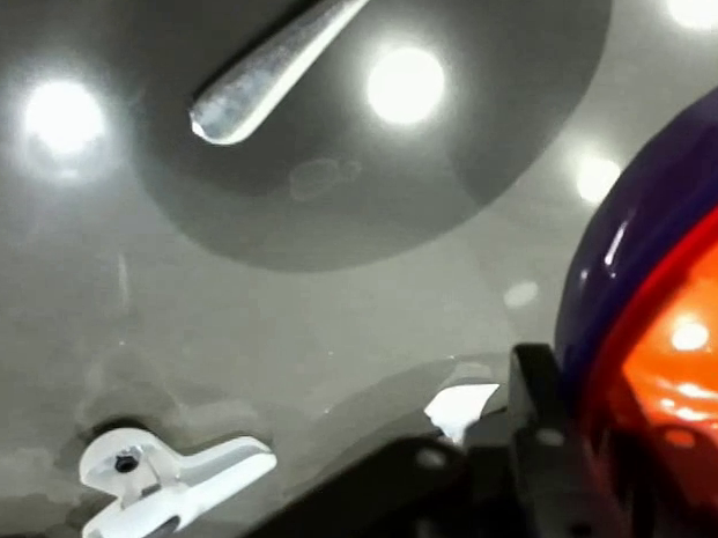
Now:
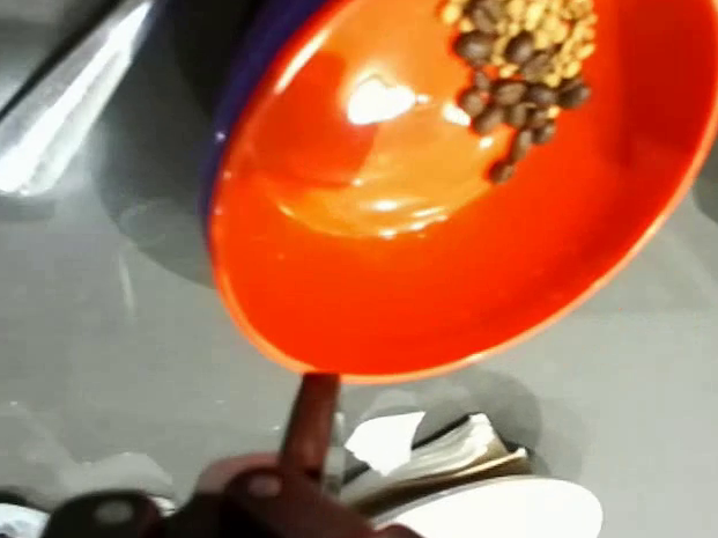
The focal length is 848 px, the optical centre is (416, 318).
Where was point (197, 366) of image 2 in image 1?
[318, 317]
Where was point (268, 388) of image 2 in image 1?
[379, 348]
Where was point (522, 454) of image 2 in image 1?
hidden
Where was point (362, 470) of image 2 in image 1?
[435, 435]
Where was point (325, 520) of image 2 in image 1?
on the gripper
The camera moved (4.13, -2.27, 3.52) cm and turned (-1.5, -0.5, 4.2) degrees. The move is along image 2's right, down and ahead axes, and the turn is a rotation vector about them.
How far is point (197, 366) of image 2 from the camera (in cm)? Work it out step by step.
In image 1: (318, 317)
Lens distortion: small
With the camera's turn undone = (318, 317) rotated by (1.5, 0.5, -4.2) degrees = (325, 302)
Parallax in x = 325 - 197 = 128 px
Pixels from centre = 325 - 416 = -91 px
Depth = (focal length * move right - pixels from centre * move ahead) / parallax = (848 * 4.13 - (-91) * 3.52) / 128 = (3502.24 - (-320.32)) / 128 = 3822.56 / 128 = 29.9 cm
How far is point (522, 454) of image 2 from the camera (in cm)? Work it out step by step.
In image 1: hidden, so can't triangulate
Depth ~ 39.6 cm
